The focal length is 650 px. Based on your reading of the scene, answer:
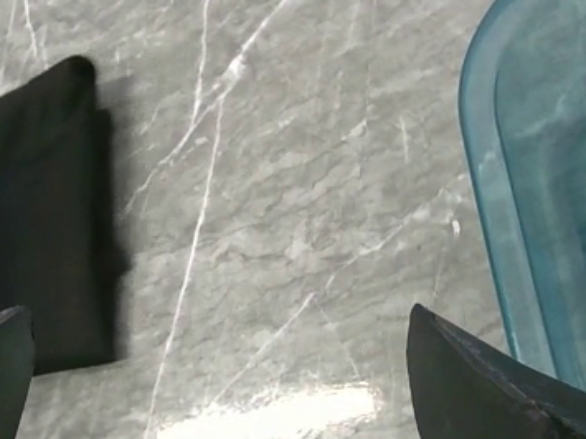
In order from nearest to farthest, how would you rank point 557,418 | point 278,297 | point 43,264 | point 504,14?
point 557,418
point 504,14
point 278,297
point 43,264

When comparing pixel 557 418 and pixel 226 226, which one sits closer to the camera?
pixel 557 418

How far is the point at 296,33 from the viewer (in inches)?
16.72

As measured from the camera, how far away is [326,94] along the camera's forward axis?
0.400m

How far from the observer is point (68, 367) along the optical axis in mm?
395

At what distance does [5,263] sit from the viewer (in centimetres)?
43.9

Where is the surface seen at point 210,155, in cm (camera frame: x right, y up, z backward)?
(-5.4, 4.1, -41.8)

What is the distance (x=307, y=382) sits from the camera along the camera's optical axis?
343 mm

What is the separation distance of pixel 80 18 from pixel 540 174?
1.217 feet

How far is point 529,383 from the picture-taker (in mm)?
100

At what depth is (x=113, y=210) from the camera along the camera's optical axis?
433mm

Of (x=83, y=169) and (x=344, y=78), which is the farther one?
(x=83, y=169)

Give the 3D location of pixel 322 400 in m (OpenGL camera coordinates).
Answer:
(0.015, -0.094, -0.337)

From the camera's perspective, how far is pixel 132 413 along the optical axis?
37.5 centimetres

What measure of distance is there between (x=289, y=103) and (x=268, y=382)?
0.171 meters

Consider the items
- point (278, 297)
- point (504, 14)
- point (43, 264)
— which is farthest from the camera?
point (43, 264)

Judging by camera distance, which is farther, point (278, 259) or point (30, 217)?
point (30, 217)

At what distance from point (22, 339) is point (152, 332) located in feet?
0.838

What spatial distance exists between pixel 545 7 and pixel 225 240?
0.209 metres

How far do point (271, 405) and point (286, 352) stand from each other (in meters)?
0.029

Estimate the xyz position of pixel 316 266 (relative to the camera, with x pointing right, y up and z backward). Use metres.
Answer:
(0.012, -0.026, -0.364)

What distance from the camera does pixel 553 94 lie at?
349 millimetres

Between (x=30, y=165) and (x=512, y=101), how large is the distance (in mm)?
324
